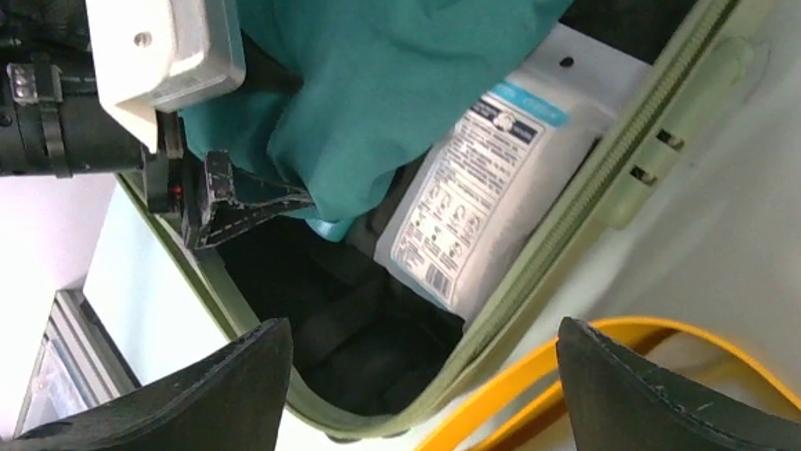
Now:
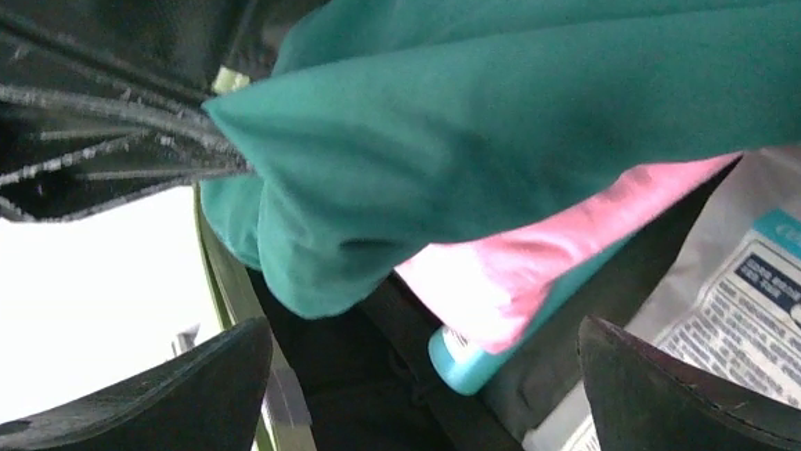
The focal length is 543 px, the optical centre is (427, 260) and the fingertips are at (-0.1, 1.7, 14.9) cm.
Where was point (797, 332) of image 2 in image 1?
[496, 130]
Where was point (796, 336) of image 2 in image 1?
[495, 133]
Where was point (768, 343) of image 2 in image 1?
[484, 140]
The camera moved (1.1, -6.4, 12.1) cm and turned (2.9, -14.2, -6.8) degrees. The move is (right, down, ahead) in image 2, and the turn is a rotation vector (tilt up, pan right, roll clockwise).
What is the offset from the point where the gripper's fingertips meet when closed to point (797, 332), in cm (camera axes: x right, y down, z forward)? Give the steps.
In image 1: (496, 130)
Lens distortion: small
Corrected for the turn = (496, 130) rotated by (-2.9, 14.2, 6.8) degrees = (653, 169)
Shift in y = 169 - 332 = -163 px
Pixels from centre = 169 - 260 = -91 px
Depth = (focal length * move down - pixels from centre * move ahead) / shift = (543 * (-6.4) - (-91) * 12.1) / (-163) = (-3475.2 - (-1101.1)) / (-163) = -2374.1 / (-163) = 14.6 cm
Right of the camera ~ 10.1 cm
Down from the camera ~ 2.0 cm
From the fingertips = (right, down, depth) - fingertips = (10.1, 2.0, 14.6) - (-0.1, 1.7, 14.9) = (10.2, 0.3, -0.3) cm
Between the fingers? no
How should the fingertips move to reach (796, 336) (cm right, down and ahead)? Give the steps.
In image 1: (495, 133)
Lens distortion: small
Corrected for the turn = (495, 133) rotated by (-2.9, 14.2, 6.8) degrees = (652, 172)
Shift in y = 172 - 336 = -164 px
Pixels from centre = 172 - 260 = -88 px
Depth = (focal length * move down - pixels from centre * move ahead) / shift = (543 * (-6.4) - (-88) * 12.1) / (-164) = (-3475.2 - (-1064.8)) / (-164) = -2410.4 / (-164) = 14.7 cm
Right of the camera = (x - centre x) * depth / focal length = (796 - 427) * 14.7 / 543 = 10.0 cm
Down from the camera = (y - centre y) * depth / focal length = (336 - 260) * 14.7 / 543 = 2.1 cm
From the fingertips = (right, down, depth) - fingertips = (10.0, 2.1, 14.7) - (-0.1, 1.7, 14.9) = (10.1, 0.4, -0.2) cm
Between the fingers? no
